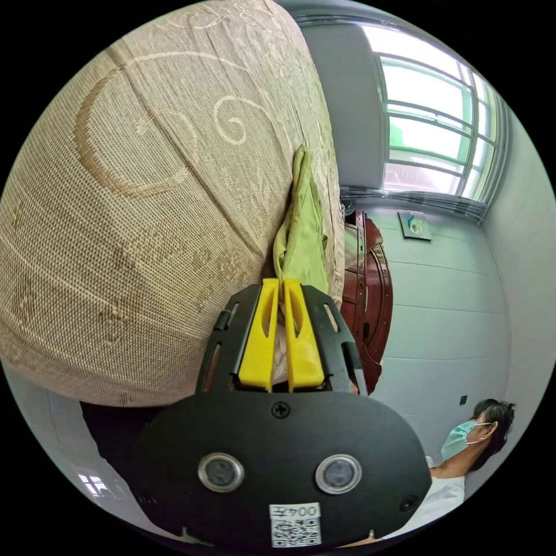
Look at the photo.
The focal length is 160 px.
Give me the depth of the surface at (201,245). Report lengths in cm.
~14.7 cm
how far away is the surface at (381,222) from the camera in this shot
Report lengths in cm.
~238.7 cm
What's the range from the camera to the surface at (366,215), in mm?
~2454 mm
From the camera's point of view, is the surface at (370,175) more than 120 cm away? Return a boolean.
true
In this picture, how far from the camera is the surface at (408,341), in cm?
~154.5 cm
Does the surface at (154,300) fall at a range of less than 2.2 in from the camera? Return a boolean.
false
